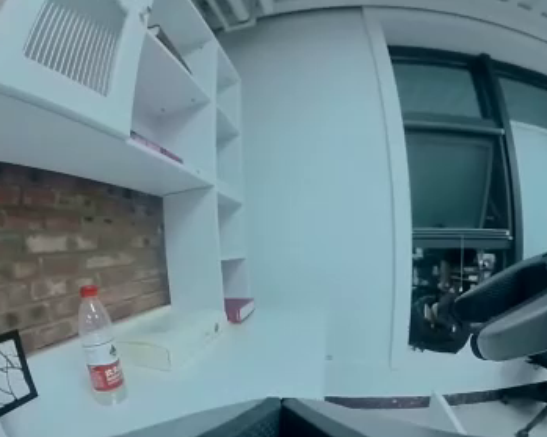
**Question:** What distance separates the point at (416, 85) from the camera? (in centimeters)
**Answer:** Looks like 169.5 centimeters.

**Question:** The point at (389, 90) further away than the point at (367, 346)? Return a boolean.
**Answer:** True

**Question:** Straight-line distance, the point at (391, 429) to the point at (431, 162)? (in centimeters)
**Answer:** Straight line: 192.5 centimeters.

